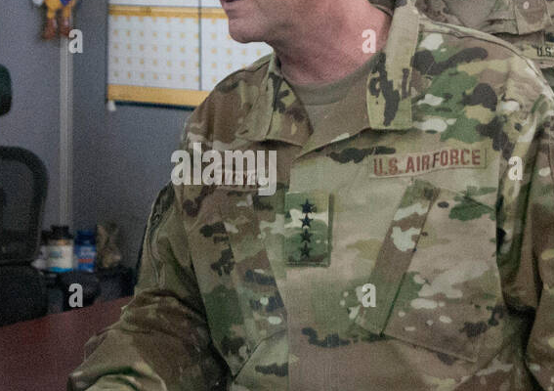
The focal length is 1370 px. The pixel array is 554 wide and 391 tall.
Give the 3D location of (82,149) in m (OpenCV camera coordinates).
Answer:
(-0.66, -0.16, 4.66)

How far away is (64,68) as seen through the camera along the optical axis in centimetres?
465

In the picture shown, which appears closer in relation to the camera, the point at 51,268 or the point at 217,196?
the point at 217,196

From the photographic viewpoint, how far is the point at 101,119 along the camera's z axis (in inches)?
181

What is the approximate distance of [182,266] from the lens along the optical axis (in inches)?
69.9

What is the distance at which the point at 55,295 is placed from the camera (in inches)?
169

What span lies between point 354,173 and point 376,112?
79 millimetres

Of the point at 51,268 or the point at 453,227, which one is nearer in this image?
the point at 453,227

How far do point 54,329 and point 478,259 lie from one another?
61.9 inches

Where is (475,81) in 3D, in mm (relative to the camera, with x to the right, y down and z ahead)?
(241, -138, 1684)

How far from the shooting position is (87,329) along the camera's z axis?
9.89ft

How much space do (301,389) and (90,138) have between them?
3080 millimetres

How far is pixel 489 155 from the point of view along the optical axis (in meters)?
1.64

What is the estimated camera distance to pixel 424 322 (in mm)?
1634

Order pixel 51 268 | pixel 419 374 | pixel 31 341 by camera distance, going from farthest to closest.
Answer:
pixel 51 268 > pixel 31 341 > pixel 419 374

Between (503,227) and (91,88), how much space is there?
10.2ft

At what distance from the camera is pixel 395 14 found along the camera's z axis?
1.74 meters

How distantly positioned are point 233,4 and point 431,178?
1.05 ft

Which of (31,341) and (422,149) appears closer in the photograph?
(422,149)

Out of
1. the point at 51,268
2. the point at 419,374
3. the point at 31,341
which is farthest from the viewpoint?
the point at 51,268

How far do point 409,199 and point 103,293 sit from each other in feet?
9.24

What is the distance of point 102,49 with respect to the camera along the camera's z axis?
14.9ft

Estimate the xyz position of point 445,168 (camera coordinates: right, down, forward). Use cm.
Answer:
(20, -3, 165)
